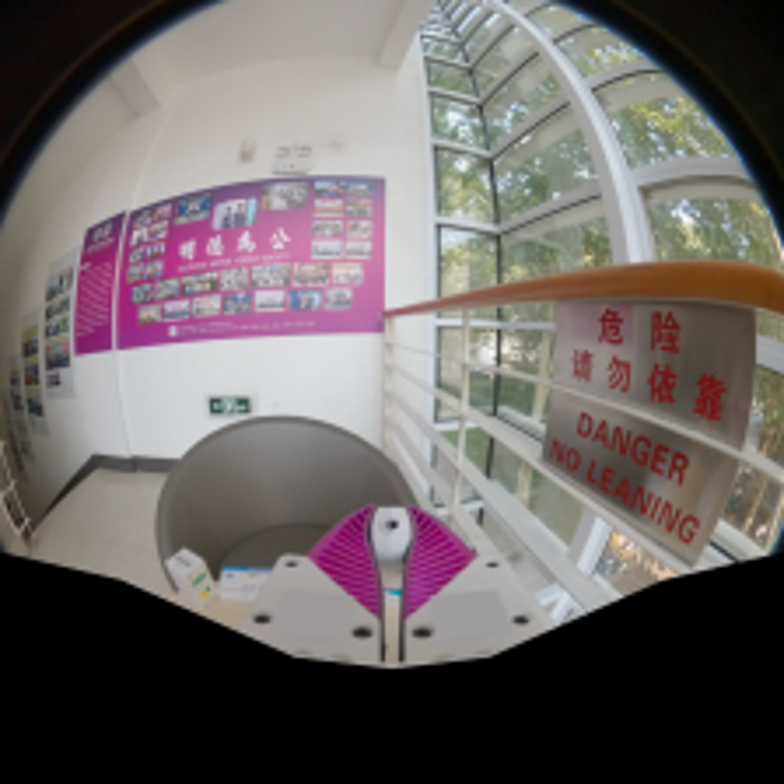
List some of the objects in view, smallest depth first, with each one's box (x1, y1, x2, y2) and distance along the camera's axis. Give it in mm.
- white small box: [164, 550, 217, 609], 256 mm
- gray trash bin: [158, 416, 416, 578], 896 mm
- glass window: [494, 112, 595, 220], 1415 mm
- glass window: [490, 441, 581, 542], 1773 mm
- purple wall poster: [119, 175, 385, 350], 1849 mm
- green exit sign: [210, 396, 252, 416], 1980 mm
- glass window: [434, 150, 494, 224], 2072 mm

